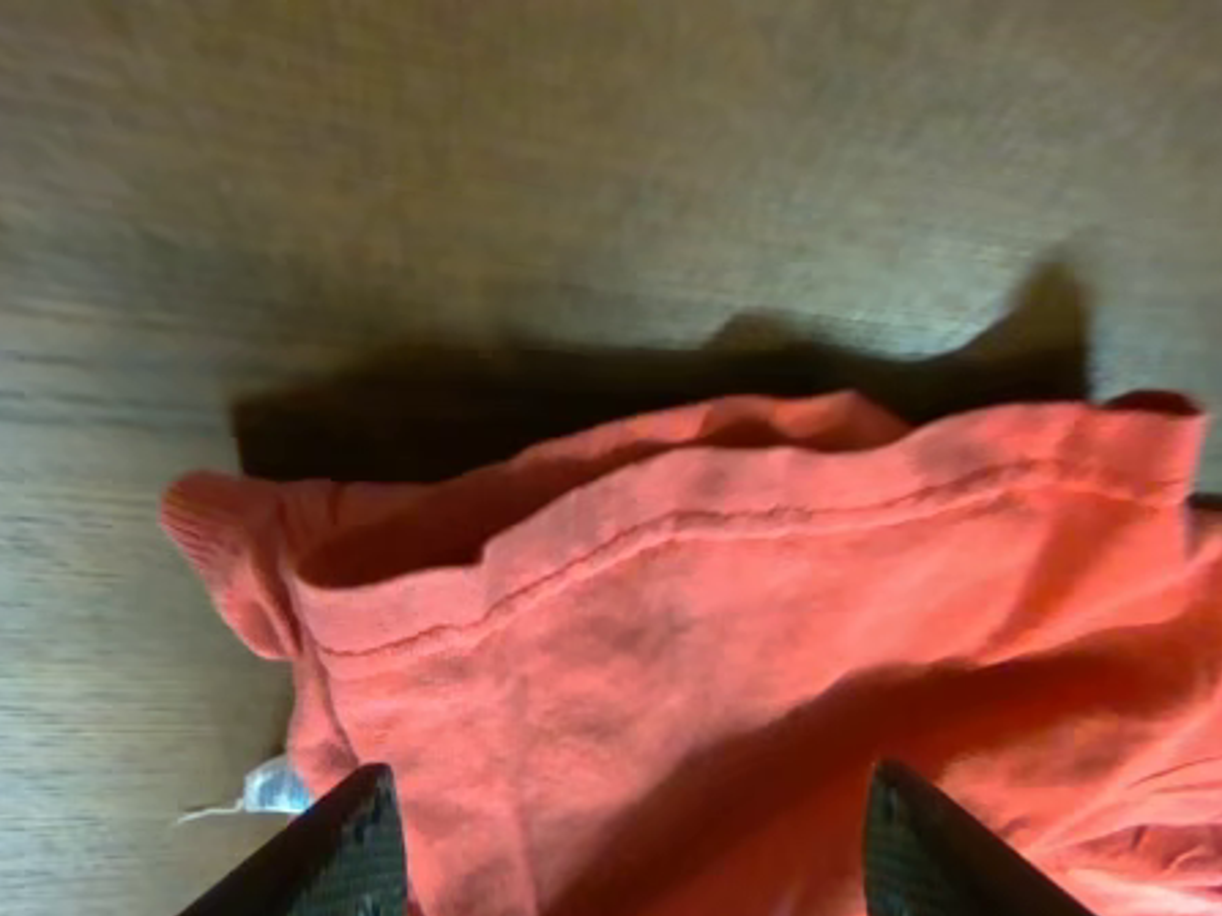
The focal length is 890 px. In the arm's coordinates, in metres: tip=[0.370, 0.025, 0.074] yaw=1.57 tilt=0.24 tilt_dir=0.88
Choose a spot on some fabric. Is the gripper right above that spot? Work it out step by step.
Fabric: pixel (755, 591)
Where the gripper would land: (557, 447)
Offset right in the picture ≈ 0.037 m
Offset up in the picture ≈ -0.034 m
Picture right, in the arm's axes = (cos(yaw), sin(yaw)) = (cos(1.57), sin(1.57)) = (0.001, 1.000)
Picture up, in the arm's axes = (-sin(yaw), cos(yaw)) = (-1.000, 0.001)
Move = offset right × picture right + offset up × picture up = 0.037 × (0.001, 1.000) + (-0.034) × (-1.000, 0.001) = (0.034, 0.037) m
Target = tip + move = (0.370, 0.025) + (0.034, 0.037) = (0.404, 0.062) m
Distance to move = √(0.034² + 0.037²) = 0.050 m
Lined up (within 0.02 m)? 0.050 ≥ 0.02, so no
